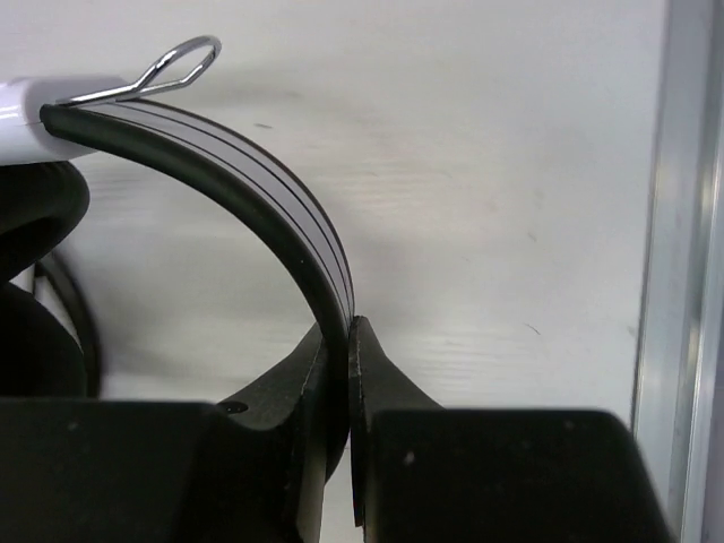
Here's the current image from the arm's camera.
Q: Guess how far the surface at (69, 125) is from the lens. Answer in a sentence.
A: The z-distance from the camera to the surface at (69, 125) is 9.3 cm.
Q: If I drew a straight line from the surface at (149, 397) to the surface at (621, 293), how long would it be? Answer in a sentence.
A: The direct distance between the surface at (149, 397) and the surface at (621, 293) works out to 25.8 cm.
Q: please estimate depth for the surface at (450, 329)
Answer in a sentence.
A: From the lens, the surface at (450, 329) is about 23.1 cm away.
